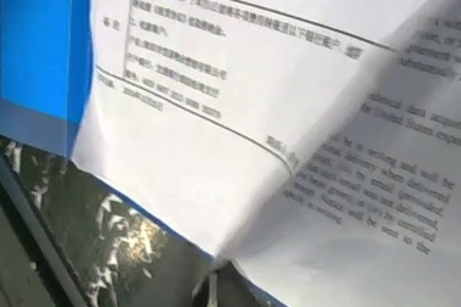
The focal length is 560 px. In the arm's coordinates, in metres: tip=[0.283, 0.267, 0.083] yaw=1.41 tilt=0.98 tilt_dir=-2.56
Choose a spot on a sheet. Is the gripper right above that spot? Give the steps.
Sheet: at (354, 39)
Going straight down, the gripper lands at: (338, 223)
Gap right in the image ≈ 0.004 m
Gap up in the image ≈ 0.060 m
Image right, in the arm's axes = (cos(yaw), sin(yaw)) = (cos(1.41), sin(1.41)) = (0.160, 0.987)
Image up, in the arm's axes = (-sin(yaw), cos(yaw)) = (-0.987, 0.160)
Move = gap right × image right + gap up × image up = 0.004 × (0.160, 0.987) + 0.060 × (-0.987, 0.160) = (-0.059, 0.014) m
Goal = tip + move = (0.283, 0.267) + (-0.059, 0.014) = (0.224, 0.281) m
Distance to move = √((-0.059)² + 0.014²) = 0.061 m
Lined up (within 0.02 m)? 0.061 ≥ 0.02, so no
